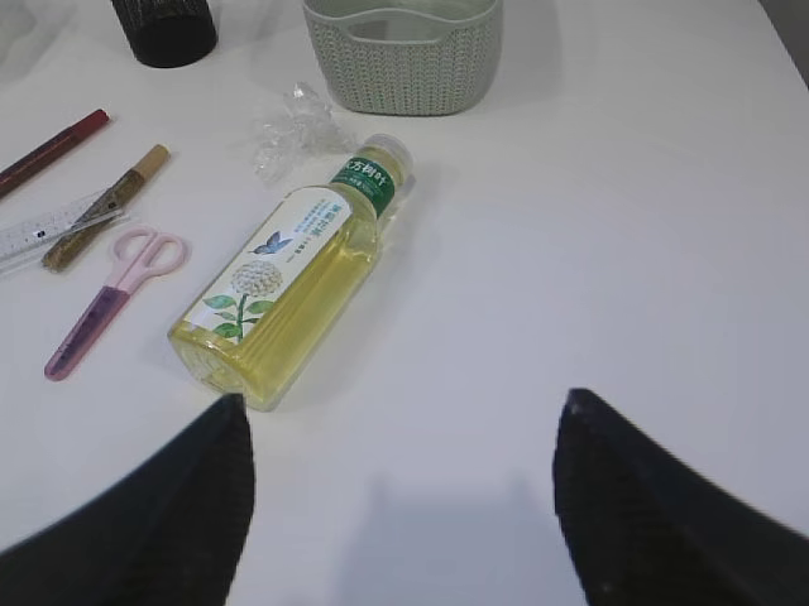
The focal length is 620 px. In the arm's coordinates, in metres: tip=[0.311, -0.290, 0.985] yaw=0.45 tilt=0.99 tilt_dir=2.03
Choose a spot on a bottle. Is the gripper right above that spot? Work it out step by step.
Bottle: pixel (245, 337)
Spot straight below the gripper: (402, 571)
Offset right in the image ≈ -0.080 m
Offset up in the image ≈ 0.105 m
Image right, in the arm's axes = (cos(yaw), sin(yaw)) = (cos(0.45), sin(0.45)) = (0.900, 0.435)
Image up, in the arm's axes = (-sin(yaw), cos(yaw)) = (-0.435, 0.900)
Move = offset right × image right + offset up × image up = -0.080 × (0.900, 0.435) + 0.105 × (-0.435, 0.900) = (-0.118, 0.060) m
New position = tip + move = (0.311, -0.290) + (-0.118, 0.060) = (0.193, -0.230) m
Length of the move = √((-0.118)² + 0.060²) = 0.132 m
Lined up (within 0.02 m)? 0.132 ≥ 0.02, so no
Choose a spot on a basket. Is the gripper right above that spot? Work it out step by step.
Basket: pixel (395, 57)
Spot straight below the gripper: (402, 571)
Offset right in the image ≈ -0.002 m
Offset up in the image ≈ 0.344 m
Image right, in the arm's axes = (cos(yaw), sin(yaw)) = (cos(0.45), sin(0.45)) = (0.900, 0.435)
Image up, in the arm's axes = (-sin(yaw), cos(yaw)) = (-0.435, 0.900)
Move = offset right × image right + offset up × image up = -0.002 × (0.900, 0.435) + 0.344 × (-0.435, 0.900) = (-0.151, 0.309) m
New position = tip + move = (0.311, -0.290) + (-0.151, 0.309) = (0.160, 0.019) m
Length of the move = √((-0.151)² + 0.309²) = 0.344 m
Lined up (within 0.02 m)? 0.344 ≥ 0.02, so no
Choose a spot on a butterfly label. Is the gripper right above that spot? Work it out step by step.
Butterfly label: pixel (312, 213)
Spot straight below the gripper: (402, 571)
Offset right in the image ≈ -0.052 m
Offset up in the image ≈ 0.191 m
Image right, in the arm's axes = (cos(yaw), sin(yaw)) = (cos(0.45), sin(0.45)) = (0.900, 0.435)
Image up, in the arm's axes = (-sin(yaw), cos(yaw)) = (-0.435, 0.900)
Move = offset right × image right + offset up × image up = -0.052 × (0.900, 0.435) + 0.191 × (-0.435, 0.900) = (-0.130, 0.149) m
New position = tip + move = (0.311, -0.290) + (-0.130, 0.149) = (0.181, -0.141) m
Length of the move = √((-0.130)² + 0.149²) = 0.198 m
Lined up (within 0.02 m)? 0.198 ≥ 0.02, so no
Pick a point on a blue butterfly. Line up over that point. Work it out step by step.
Blue butterfly: pixel (273, 245)
Spot straight below the gripper: (402, 571)
Offset right in the image ≈ -0.073 m
Offset up in the image ≈ 0.167 m
Image right, in the arm's axes = (cos(yaw), sin(yaw)) = (cos(0.45), sin(0.45)) = (0.900, 0.435)
Image up, in the arm's axes = (-sin(yaw), cos(yaw)) = (-0.435, 0.900)
Move = offset right × image right + offset up × image up = -0.073 × (0.900, 0.435) + 0.167 × (-0.435, 0.900) = (-0.138, 0.119) m
New position = tip + move = (0.311, -0.290) + (-0.138, 0.119) = (0.173, -0.171) m
Length of the move = √((-0.138)² + 0.119²) = 0.182 m
Lined up before moving (within 0.02 m)? 0.182 ≥ 0.02, so no
